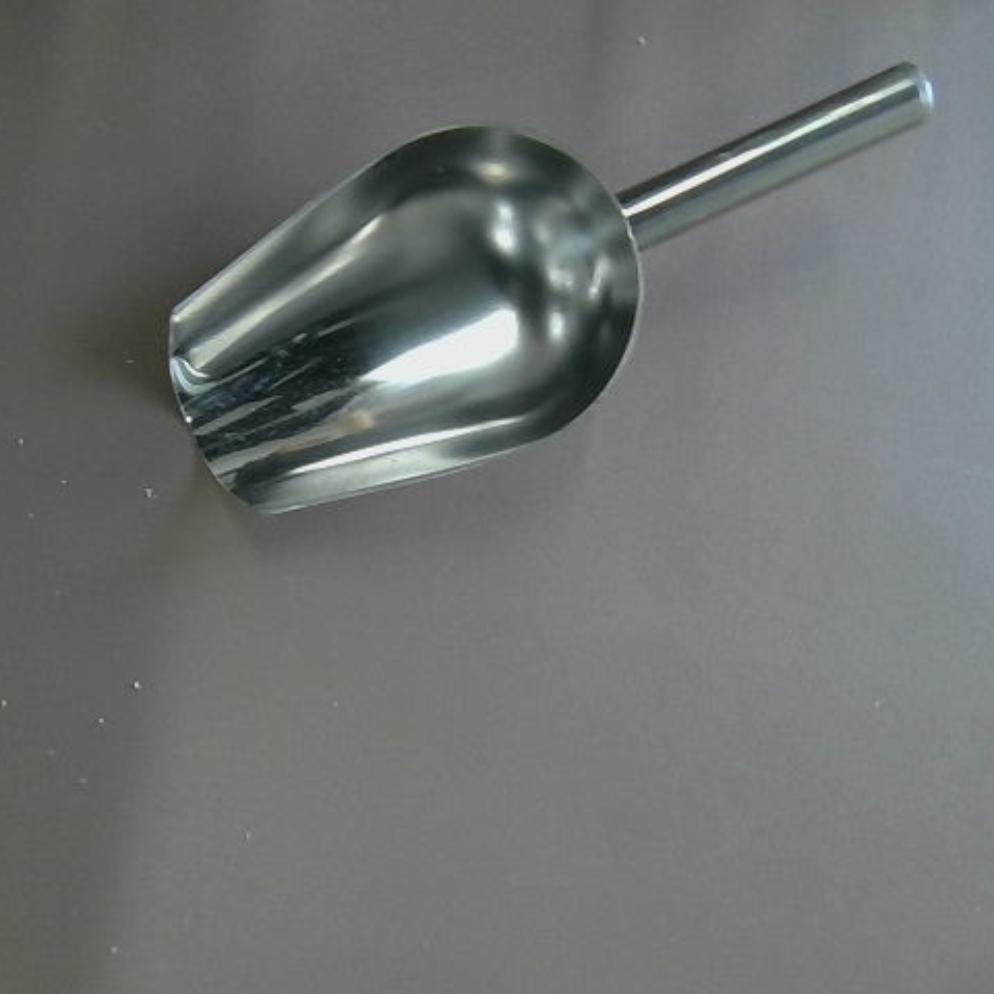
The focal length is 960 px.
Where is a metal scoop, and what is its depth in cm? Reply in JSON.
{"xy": [435, 315], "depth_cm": 29.5}
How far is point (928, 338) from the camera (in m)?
0.335
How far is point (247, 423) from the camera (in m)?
0.307
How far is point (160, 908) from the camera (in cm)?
31.7
